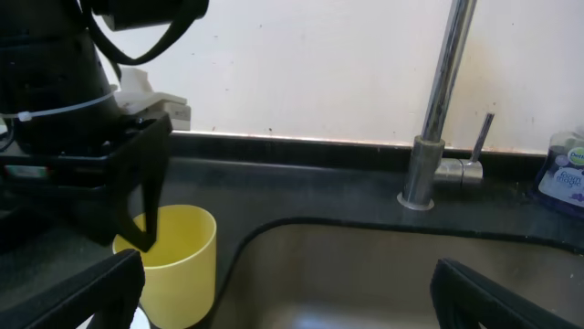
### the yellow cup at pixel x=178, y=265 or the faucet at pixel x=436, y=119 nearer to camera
yellow cup

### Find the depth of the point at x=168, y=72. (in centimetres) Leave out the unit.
50.0

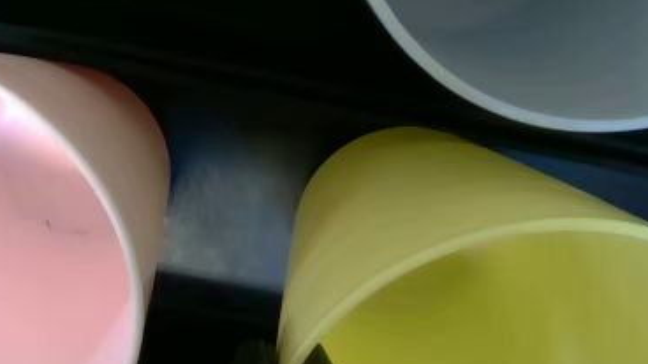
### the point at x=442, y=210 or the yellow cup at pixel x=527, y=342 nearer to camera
point at x=442, y=210

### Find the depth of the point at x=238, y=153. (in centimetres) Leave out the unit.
17.0

